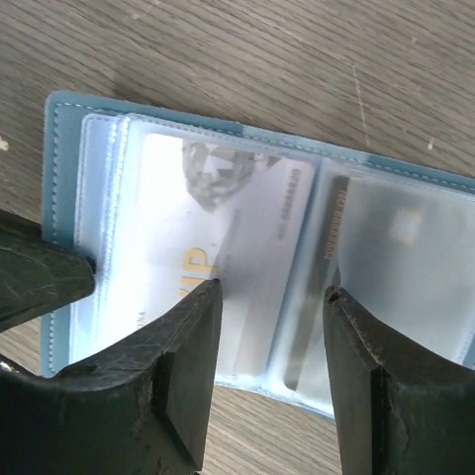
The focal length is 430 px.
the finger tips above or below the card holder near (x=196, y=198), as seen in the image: Below
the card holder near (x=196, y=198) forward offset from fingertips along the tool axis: 1.7 cm
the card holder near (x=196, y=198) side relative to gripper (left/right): Left
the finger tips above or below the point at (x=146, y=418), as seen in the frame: Above
